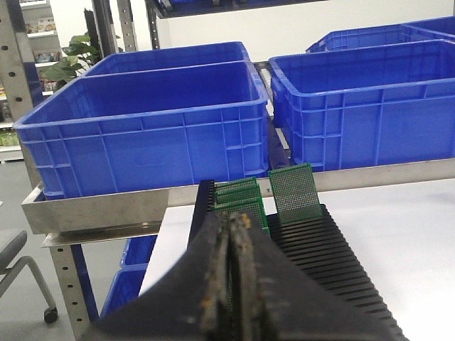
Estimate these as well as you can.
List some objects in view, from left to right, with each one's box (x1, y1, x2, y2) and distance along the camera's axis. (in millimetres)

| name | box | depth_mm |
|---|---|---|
| office chair | [0, 229, 58, 323] | 1288 |
| blue plastic crate | [15, 62, 268, 198] | 574 |
| blue plastic crate | [84, 42, 250, 77] | 1114 |
| blue plastic crate | [100, 264, 146, 318] | 994 |
| black ribbed rack | [267, 205, 407, 341] | 415 |
| blue plastic crate | [270, 40, 455, 171] | 575 |
| blue plastic crate | [306, 24, 411, 53] | 1730 |
| blue plastic crate | [403, 16, 455, 41] | 1107 |

